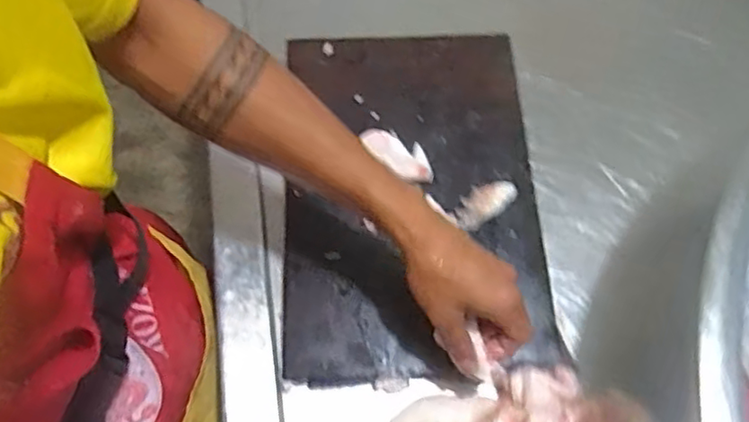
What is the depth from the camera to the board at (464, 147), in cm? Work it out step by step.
Edges: (429, 37), (429, 379)
Actual size across the view ≈ 34.8 cm
Size in pixels = 379 - 37 = 342 px
Focal length ≈ 640 px
Distance from the camera = focal length · actual size / size in pixels = 640 · 34.8 / 342 = 65.1 cm
